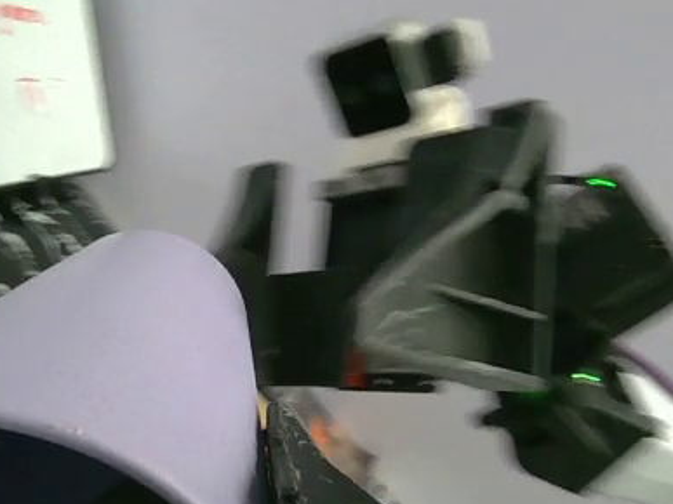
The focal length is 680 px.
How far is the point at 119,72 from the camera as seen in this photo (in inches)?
33.01

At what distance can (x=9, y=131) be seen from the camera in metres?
0.65

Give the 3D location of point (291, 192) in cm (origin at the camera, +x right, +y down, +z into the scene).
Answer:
(-5.5, -7.0, 81.5)

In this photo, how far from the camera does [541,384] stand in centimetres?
22.6

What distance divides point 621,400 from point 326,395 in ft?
1.77

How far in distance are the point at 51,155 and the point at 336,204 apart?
0.51 m

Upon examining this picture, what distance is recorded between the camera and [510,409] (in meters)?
0.34

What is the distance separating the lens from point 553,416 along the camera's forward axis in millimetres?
334

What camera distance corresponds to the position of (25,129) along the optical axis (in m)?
0.67

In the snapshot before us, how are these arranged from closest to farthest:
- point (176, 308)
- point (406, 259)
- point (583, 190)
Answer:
point (176, 308)
point (406, 259)
point (583, 190)

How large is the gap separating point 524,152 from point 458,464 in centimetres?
67.3

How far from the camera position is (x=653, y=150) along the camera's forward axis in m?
0.71

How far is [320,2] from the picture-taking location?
0.76 meters

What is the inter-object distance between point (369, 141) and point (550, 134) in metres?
0.09

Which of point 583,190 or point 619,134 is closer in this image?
point 583,190

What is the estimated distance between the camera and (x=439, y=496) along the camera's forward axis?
85.4 cm

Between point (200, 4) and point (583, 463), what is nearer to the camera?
point (583, 463)

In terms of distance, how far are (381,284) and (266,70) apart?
64.8 centimetres

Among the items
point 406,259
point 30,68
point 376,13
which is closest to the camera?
point 406,259

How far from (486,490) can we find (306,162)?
456 millimetres

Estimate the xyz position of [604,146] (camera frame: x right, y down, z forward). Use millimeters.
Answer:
(264, -102, 721)

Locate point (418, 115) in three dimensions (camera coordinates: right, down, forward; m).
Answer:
(0.034, -0.058, 0.305)

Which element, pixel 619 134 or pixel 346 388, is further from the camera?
pixel 619 134
